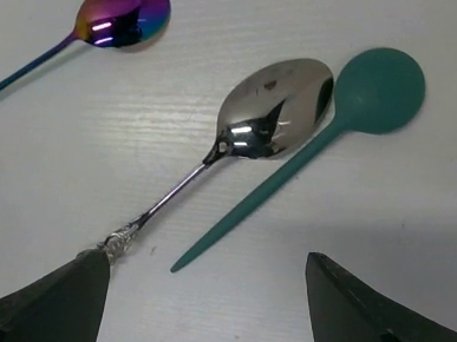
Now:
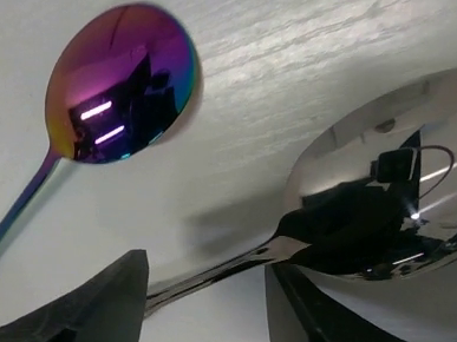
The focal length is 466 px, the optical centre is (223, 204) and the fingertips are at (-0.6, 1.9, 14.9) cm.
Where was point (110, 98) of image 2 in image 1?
[112, 21]
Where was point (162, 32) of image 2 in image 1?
out of view
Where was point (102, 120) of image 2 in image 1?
[102, 32]
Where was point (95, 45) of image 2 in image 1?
out of view
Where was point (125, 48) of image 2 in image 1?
out of view
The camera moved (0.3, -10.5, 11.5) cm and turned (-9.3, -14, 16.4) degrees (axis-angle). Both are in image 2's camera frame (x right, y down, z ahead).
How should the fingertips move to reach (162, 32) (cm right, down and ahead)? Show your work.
In image 1: out of view, so can't triangulate
Depth ≈ 13.2 cm
Right of the camera = (x - centre x) × depth / focal length = (162 - 223) × 13.2 / 466 = -1.7 cm
Down from the camera = (y - centre y) × depth / focal length = (32 - 204) × 13.2 / 466 = -4.9 cm
From the fingertips = (right, down, depth) - fingertips = (-1.7, -4.9, 13.2) - (-0.6, 1.9, 14.9) = (-1.1, -6.8, -1.7) cm
Between the fingers? no
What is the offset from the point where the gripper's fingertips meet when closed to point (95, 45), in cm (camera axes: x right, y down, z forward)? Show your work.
In image 1: out of view, so can't triangulate
Depth ≈ 13.8 cm
Right of the camera = (x - centre x) × depth / focal length = (95 - 223) × 13.8 / 466 = -3.8 cm
Down from the camera = (y - centre y) × depth / focal length = (45 - 204) × 13.8 / 466 = -4.7 cm
From the fingertips = (right, down, depth) - fingertips = (-3.8, -4.7, 13.8) - (-0.6, 1.9, 14.9) = (-3.2, -6.6, -1.1) cm
Between the fingers? no
